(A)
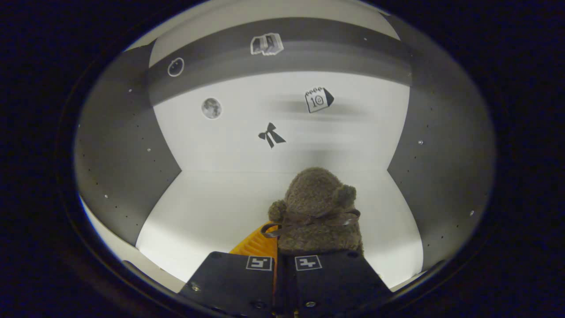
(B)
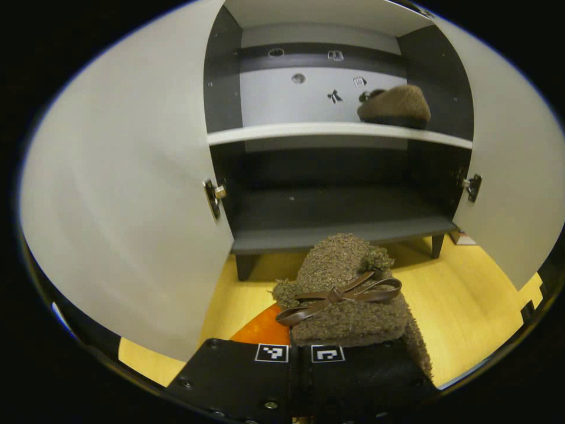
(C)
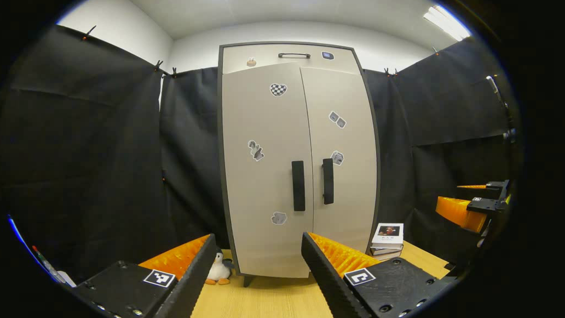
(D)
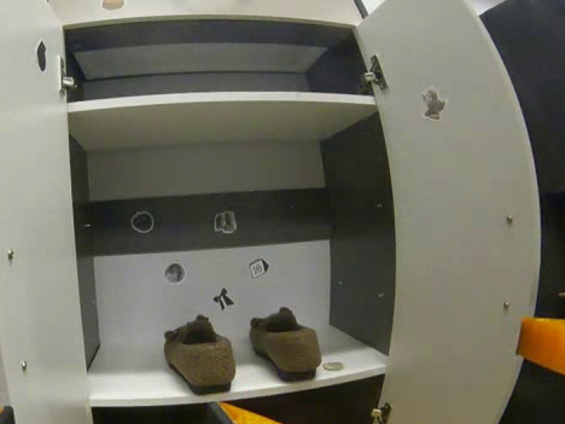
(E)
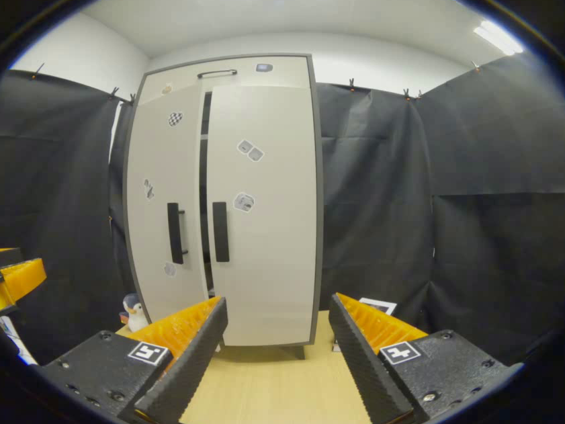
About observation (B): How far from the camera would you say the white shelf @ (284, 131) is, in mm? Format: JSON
{"value_mm": 217}

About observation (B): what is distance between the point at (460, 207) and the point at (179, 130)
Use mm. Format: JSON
{"value_mm": 462}

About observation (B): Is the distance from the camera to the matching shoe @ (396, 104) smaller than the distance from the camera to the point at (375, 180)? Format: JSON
{"value": true}

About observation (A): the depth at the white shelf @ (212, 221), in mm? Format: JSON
{"value_mm": 193}

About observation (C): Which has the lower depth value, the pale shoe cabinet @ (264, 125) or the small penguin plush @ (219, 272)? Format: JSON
{"value": "pale shoe cabinet"}

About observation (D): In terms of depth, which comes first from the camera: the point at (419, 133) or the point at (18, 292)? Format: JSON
{"value": "point at (18, 292)"}

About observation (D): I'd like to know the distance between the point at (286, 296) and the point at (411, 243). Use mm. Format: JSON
{"value_mm": 329}

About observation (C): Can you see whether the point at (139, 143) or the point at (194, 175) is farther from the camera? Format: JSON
{"value": "point at (194, 175)"}

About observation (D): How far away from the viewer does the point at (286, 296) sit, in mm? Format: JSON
{"value_mm": 771}

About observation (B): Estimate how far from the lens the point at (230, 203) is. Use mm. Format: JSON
{"value_mm": 347}

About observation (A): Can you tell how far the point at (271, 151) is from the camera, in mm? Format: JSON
{"value_mm": 244}

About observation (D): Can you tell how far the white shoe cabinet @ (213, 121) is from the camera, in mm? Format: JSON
{"value_mm": 556}

